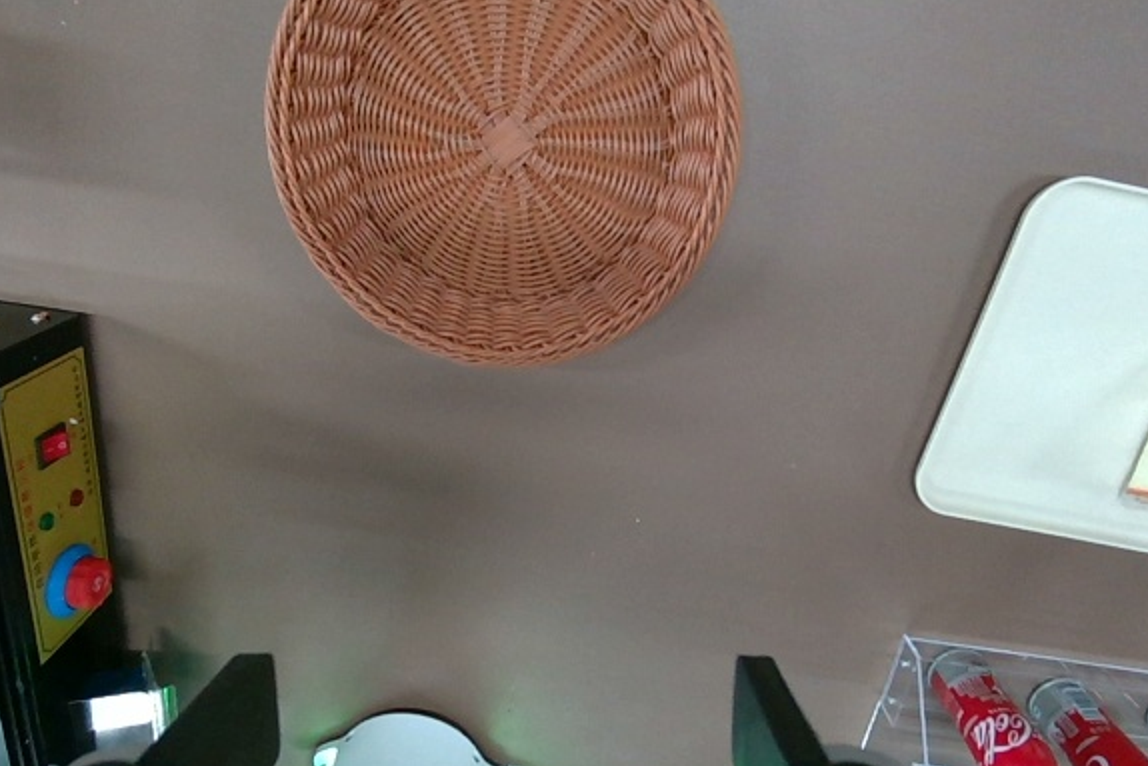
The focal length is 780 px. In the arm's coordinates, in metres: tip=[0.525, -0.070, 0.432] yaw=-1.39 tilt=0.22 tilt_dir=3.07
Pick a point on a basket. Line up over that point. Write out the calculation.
Basket: at (507, 139)
Where the gripper would land: (580, 273)
Gap right in the picture ~ -0.049 m
Gap up in the picture ~ 0.091 m
Picture right, in the arm's axes = (cos(yaw), sin(yaw)) = (cos(-1.39), sin(-1.39)) = (0.180, -0.984)
Picture up, in the arm's axes = (-sin(yaw), cos(yaw)) = (0.984, 0.180)
Move = gap right * picture right + gap up * picture up = -0.049 * (0.180, -0.984) + 0.091 * (0.984, 0.180) = (0.081, 0.065) m
Target = tip + move = (0.525, -0.070) + (0.081, 0.065) = (0.606, -0.005) m
Length of the move = sqrt(0.081**2 + 0.065**2) = 0.104 m
Lined up before moving (within 0.02 m)? 0.104 >= 0.02, so no
